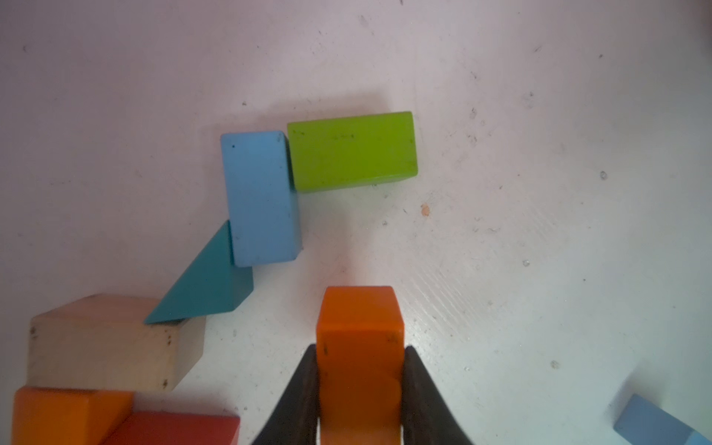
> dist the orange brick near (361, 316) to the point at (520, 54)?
0.174 m.
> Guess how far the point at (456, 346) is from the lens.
0.157 m.
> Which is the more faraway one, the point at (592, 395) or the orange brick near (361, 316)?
The point at (592, 395).
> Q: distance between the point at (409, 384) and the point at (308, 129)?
0.101 m.
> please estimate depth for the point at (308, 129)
0.114 m.
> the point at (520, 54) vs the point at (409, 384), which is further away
The point at (520, 54).
